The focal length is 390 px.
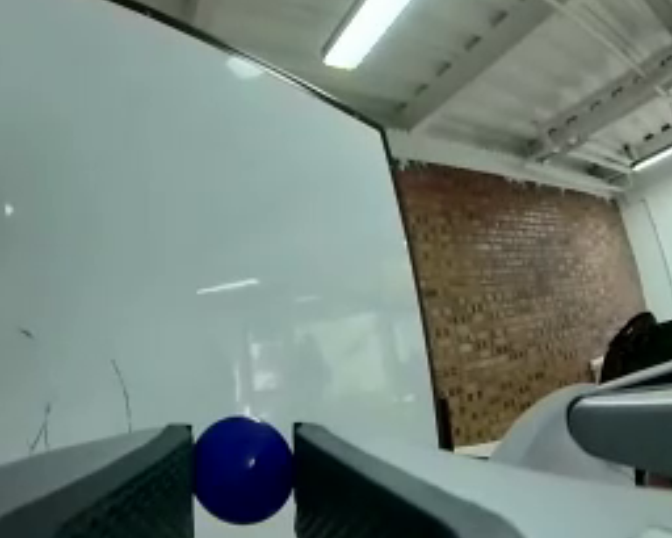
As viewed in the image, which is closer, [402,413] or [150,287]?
[150,287]

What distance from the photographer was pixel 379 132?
825mm

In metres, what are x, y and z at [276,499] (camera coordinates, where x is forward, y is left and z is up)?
(0.099, 0.013, -0.062)

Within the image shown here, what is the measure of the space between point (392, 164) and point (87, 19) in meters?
0.63

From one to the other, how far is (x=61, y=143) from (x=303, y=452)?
14.13 inches

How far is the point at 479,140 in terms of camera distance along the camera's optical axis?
10.573 feet

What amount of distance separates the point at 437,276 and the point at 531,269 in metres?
1.12

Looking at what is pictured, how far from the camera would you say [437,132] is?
3.00m

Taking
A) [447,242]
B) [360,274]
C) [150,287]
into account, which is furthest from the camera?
[447,242]

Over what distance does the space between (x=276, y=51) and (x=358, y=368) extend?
1.97m

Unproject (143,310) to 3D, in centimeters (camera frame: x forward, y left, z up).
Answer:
(33.3, 17.5, -4.2)

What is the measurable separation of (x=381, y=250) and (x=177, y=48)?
0.46m

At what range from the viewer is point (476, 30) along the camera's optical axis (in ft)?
6.92

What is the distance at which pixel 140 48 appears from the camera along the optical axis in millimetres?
397

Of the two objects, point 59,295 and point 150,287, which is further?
point 150,287

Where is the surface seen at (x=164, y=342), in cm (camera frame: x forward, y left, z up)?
(34.4, 15.8, -7.2)

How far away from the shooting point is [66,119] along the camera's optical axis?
30.8 centimetres

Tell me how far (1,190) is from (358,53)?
1.71 m

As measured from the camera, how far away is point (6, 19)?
10.51 inches

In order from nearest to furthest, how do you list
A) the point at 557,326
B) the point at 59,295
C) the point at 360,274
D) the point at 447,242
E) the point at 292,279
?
the point at 59,295
the point at 292,279
the point at 360,274
the point at 447,242
the point at 557,326

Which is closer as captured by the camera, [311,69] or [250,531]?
[250,531]

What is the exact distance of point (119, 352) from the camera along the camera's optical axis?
308 millimetres

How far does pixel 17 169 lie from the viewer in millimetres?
263
